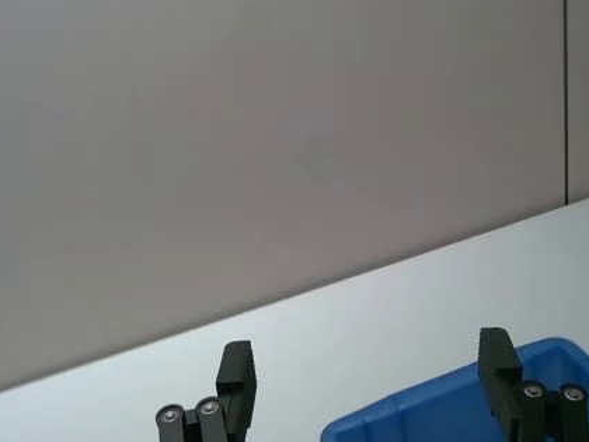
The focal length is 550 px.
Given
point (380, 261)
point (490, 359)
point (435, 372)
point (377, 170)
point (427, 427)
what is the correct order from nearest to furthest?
1. point (490, 359)
2. point (427, 427)
3. point (435, 372)
4. point (377, 170)
5. point (380, 261)

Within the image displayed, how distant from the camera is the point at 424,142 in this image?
56.8cm

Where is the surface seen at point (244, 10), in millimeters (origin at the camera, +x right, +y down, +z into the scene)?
(-43, -181, 465)

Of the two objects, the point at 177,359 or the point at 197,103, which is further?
the point at 177,359

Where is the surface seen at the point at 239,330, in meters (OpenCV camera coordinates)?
(-0.052, 0.103, 0.545)

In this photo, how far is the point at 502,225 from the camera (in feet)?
2.108

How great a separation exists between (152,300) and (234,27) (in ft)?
0.877

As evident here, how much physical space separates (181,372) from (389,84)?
32.9 cm

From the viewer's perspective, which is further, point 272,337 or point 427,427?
point 272,337

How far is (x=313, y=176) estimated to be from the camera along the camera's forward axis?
54.6cm

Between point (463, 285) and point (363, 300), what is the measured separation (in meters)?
0.100

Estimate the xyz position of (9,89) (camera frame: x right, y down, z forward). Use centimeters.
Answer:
(-22.3, -10.4, 44.0)

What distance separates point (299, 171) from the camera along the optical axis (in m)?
0.540

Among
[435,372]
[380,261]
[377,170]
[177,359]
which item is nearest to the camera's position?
[435,372]

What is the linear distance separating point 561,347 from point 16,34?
0.452 metres

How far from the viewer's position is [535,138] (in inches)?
23.97

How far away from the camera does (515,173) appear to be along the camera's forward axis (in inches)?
24.38

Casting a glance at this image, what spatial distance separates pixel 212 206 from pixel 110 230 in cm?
9.2

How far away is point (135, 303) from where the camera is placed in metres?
0.543

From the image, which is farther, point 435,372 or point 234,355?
point 435,372

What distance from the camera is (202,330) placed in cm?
55.5

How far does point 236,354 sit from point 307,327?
35.7 centimetres

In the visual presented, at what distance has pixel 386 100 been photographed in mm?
537
